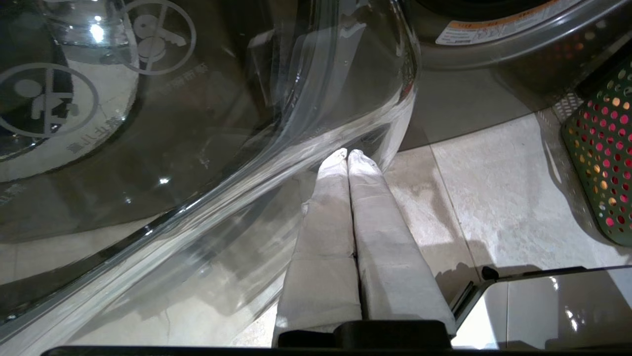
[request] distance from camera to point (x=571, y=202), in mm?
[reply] around 732 mm
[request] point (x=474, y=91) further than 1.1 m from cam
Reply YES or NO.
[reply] NO
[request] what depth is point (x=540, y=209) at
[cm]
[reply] around 73.2 cm
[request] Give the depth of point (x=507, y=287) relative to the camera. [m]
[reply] around 0.436 m
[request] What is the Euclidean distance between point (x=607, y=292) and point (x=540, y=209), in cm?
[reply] around 33.7 cm
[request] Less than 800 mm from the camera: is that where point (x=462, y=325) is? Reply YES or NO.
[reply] YES
